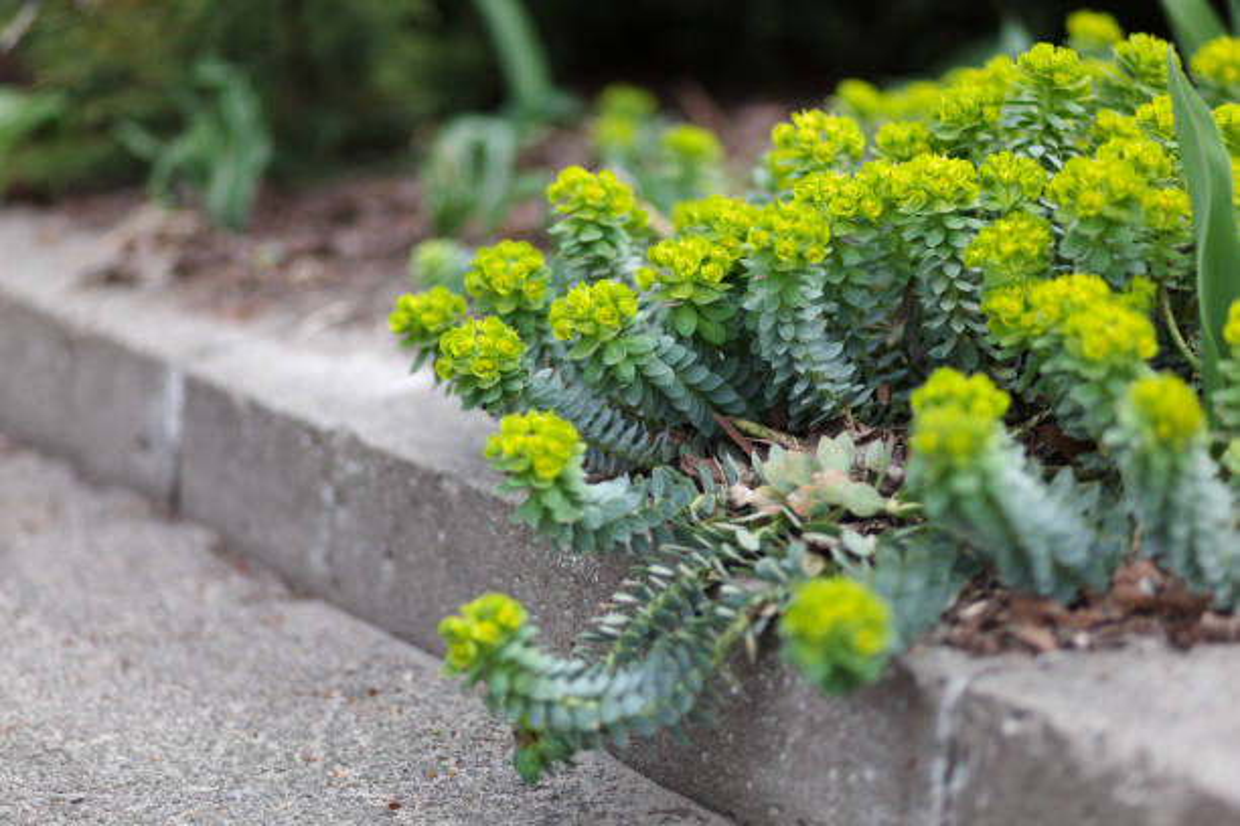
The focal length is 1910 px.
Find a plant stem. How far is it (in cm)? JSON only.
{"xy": [1176, 331], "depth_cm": 102.2}
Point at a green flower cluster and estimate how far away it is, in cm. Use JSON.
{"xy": [1076, 316], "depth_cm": 95.1}
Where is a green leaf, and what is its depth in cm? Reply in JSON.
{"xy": [1208, 215], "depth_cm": 100.0}
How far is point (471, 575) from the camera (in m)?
1.236
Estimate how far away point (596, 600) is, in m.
1.141
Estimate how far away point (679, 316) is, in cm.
111.8
